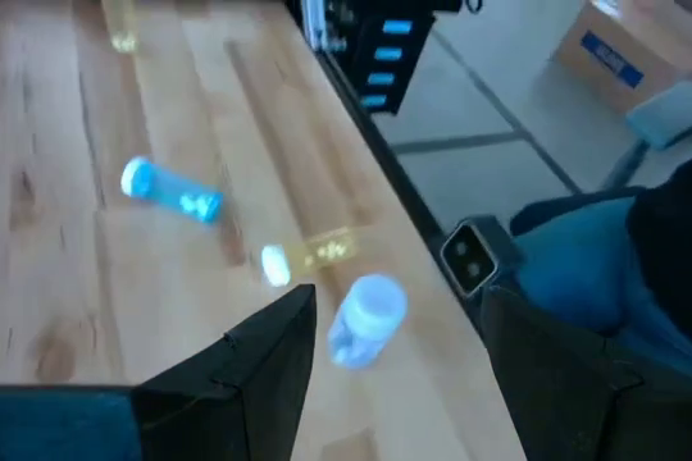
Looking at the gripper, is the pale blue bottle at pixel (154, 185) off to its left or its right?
left
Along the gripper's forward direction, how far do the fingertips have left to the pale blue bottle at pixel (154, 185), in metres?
0.177m
